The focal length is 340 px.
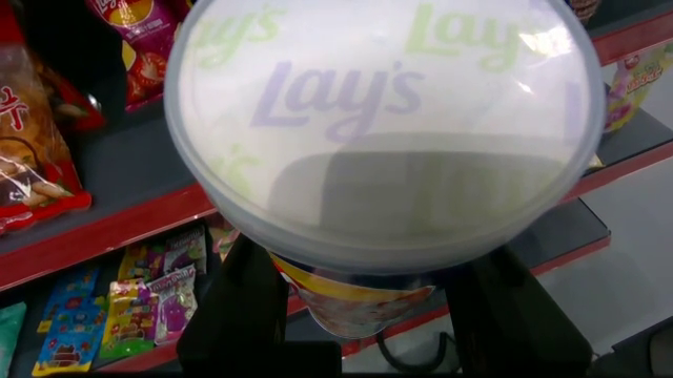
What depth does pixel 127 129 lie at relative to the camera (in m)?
0.464

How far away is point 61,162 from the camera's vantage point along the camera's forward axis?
1.299 ft

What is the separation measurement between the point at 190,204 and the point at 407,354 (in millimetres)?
913

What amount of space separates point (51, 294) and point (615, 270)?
1665mm

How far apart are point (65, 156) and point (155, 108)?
0.418ft

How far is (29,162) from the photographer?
1.218ft

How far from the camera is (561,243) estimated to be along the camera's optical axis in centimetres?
114.6

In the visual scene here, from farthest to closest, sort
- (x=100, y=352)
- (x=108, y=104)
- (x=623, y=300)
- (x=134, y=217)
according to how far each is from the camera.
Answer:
(x=623, y=300) > (x=100, y=352) > (x=108, y=104) > (x=134, y=217)

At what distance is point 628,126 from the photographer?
83.5cm

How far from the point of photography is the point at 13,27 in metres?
0.410

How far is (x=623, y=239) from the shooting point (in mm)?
1215

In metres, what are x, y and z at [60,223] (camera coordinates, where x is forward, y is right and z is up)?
(0.379, -0.311, -0.035)

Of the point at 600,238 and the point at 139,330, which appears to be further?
the point at 600,238

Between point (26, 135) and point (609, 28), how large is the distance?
0.676 m

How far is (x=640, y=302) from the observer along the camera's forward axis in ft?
3.699

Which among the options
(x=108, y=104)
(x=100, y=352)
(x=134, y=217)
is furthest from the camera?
(x=100, y=352)

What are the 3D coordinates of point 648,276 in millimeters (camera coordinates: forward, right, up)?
(1160, 1048, -289)

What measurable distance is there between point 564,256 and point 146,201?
1.244 metres

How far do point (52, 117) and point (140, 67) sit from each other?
121 mm

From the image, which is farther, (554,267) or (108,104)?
(554,267)

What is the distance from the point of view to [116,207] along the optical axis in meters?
0.376

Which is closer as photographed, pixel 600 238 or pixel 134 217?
pixel 134 217

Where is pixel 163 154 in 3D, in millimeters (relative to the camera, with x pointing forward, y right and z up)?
(412, -211, 45)
